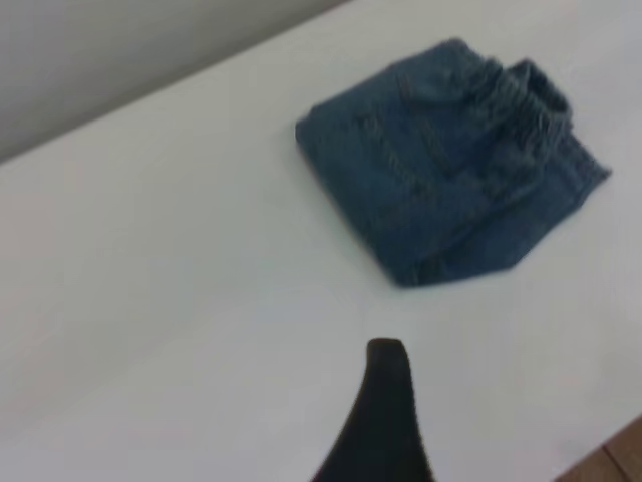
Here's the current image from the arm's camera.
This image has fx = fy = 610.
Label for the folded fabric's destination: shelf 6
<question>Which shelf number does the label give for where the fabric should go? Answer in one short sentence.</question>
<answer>The fabric should go on shelf 6.</answer>
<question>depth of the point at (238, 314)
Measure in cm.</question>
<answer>roughly 61.1 centimeters</answer>
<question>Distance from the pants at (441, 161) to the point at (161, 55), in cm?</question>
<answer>roughly 38.0 centimeters</answer>
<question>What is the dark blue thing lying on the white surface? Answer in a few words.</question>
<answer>A folded piece of fabric, probably clothing</answer>
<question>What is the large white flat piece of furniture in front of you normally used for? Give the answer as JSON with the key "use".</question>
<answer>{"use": "holding things up on a flat surface"}</answer>
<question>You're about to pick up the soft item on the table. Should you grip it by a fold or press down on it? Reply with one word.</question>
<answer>Fold</answer>
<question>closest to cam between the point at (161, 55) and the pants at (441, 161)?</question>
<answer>the pants at (441, 161)</answer>
